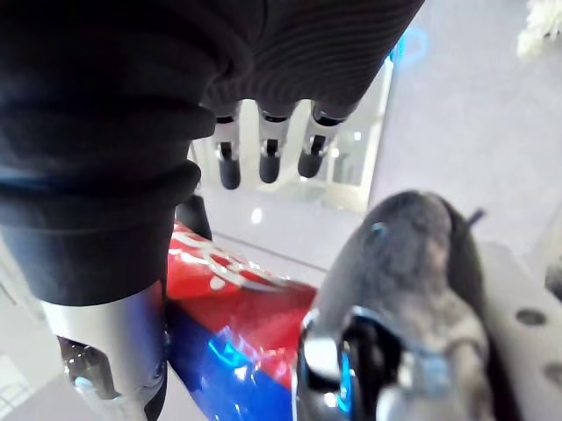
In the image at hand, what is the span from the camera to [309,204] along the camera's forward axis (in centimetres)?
75.8

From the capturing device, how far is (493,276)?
59 mm

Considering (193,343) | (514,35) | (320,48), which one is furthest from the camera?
(514,35)

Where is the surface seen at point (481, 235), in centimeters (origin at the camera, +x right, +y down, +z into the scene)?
(42.3, 3.3, 53.8)

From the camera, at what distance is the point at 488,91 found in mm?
432

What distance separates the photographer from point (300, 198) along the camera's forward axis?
0.768 metres

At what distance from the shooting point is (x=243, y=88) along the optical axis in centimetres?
8.3

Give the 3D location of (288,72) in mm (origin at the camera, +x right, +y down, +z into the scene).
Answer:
(4, -43, 77)

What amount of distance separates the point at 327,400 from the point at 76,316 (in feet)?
0.216

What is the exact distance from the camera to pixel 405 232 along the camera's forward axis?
59mm

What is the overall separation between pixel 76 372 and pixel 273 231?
811 mm

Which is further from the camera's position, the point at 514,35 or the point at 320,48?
the point at 514,35

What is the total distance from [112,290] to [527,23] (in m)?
0.593

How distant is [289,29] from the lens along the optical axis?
0.202ft

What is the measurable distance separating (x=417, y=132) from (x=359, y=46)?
0.530m

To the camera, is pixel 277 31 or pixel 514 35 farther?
pixel 514 35

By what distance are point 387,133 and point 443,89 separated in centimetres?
11.7

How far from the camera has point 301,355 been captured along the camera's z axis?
67 mm

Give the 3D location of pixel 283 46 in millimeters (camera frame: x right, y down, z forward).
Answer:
(2, -44, 66)

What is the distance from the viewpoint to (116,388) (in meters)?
0.088

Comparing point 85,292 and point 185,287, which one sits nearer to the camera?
point 85,292

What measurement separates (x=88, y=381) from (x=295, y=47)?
0.118 m

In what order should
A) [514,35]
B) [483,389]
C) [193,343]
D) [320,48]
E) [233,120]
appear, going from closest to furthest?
1. [483,389]
2. [320,48]
3. [193,343]
4. [233,120]
5. [514,35]
